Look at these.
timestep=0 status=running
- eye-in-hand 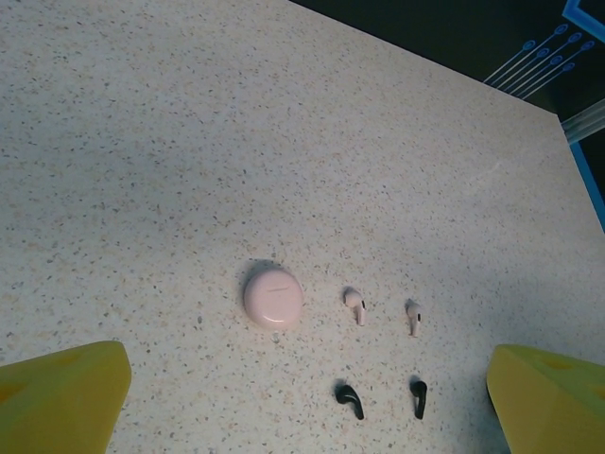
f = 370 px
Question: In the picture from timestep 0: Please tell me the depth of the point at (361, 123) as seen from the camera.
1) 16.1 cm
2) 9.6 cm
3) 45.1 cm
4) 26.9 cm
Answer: 3) 45.1 cm

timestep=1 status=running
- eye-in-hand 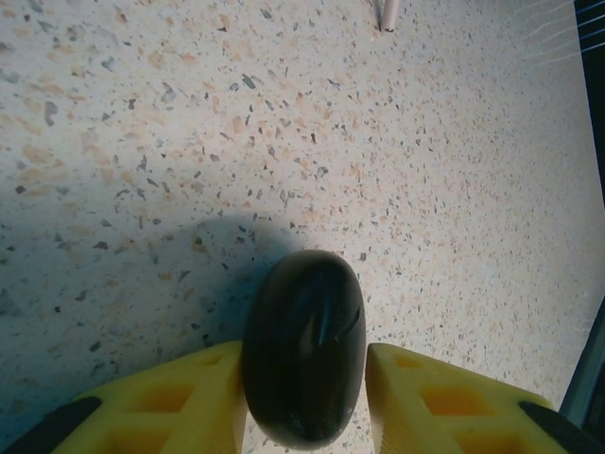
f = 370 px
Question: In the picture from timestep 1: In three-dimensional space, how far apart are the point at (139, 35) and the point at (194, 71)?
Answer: 1.5 cm

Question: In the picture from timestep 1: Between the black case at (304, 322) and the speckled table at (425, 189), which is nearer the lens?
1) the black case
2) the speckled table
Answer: 1) the black case

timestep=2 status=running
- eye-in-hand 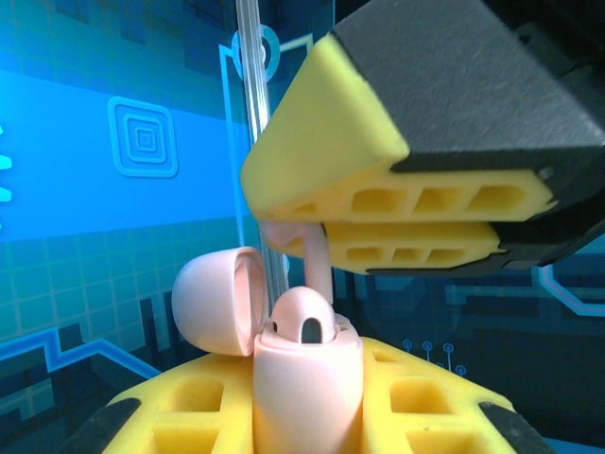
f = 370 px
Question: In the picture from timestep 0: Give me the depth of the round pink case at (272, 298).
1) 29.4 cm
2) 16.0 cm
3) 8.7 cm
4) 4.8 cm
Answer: 1) 29.4 cm

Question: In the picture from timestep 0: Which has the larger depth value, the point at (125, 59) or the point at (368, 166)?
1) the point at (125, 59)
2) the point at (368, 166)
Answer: 2) the point at (368, 166)

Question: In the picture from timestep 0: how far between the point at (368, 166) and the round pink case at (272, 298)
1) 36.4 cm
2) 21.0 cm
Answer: 2) 21.0 cm

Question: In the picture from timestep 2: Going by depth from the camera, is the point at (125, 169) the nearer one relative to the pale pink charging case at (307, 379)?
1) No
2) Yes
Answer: 1) No

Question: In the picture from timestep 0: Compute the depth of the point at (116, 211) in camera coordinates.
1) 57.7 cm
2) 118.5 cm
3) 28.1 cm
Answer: 3) 28.1 cm

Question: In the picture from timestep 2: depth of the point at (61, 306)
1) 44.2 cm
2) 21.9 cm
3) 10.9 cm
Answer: 1) 44.2 cm

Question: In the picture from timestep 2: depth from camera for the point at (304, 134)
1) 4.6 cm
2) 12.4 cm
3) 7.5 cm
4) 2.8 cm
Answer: 3) 7.5 cm

